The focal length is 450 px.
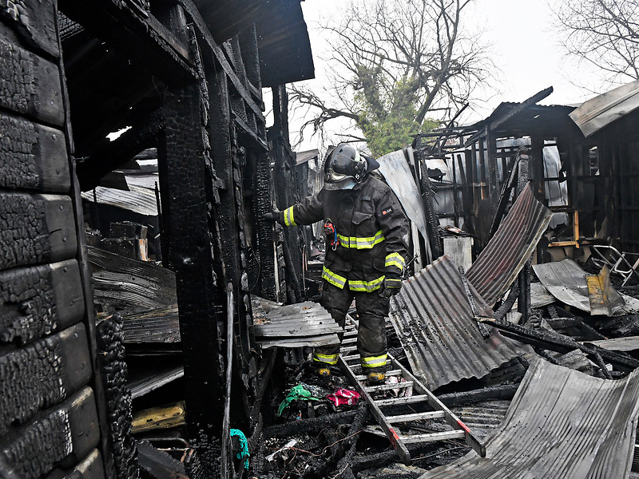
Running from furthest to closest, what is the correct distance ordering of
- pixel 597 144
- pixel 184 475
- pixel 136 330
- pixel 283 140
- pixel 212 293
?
1. pixel 597 144
2. pixel 283 140
3. pixel 136 330
4. pixel 212 293
5. pixel 184 475

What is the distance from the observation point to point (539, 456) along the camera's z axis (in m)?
2.95

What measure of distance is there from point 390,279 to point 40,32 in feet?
12.5

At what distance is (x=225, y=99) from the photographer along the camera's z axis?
11.3 feet

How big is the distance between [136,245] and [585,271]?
31.8ft

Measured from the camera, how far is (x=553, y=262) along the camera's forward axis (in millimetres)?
9469

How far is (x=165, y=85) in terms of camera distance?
267 cm

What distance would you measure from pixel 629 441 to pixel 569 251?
9121mm

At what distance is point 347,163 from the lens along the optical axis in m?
4.67

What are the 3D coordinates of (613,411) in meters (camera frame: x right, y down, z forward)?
(1.95, 1.14, 3.06)

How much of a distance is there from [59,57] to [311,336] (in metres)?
2.56

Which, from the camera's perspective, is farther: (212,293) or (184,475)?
(212,293)

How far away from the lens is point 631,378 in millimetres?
3345

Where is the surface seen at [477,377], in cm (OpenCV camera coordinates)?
(153, 133, 443)

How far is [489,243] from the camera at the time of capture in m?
6.05

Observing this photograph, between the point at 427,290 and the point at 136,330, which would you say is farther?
the point at 427,290

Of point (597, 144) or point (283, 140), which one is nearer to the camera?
point (283, 140)

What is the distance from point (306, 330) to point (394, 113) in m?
21.7

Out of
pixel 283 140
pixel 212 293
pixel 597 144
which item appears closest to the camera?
pixel 212 293

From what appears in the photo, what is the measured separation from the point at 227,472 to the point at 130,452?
0.90 m

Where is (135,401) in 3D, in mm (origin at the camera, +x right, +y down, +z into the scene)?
(-1247, 1100, 3032)

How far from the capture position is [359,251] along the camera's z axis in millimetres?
4870

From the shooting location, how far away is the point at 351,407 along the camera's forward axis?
13.5 feet
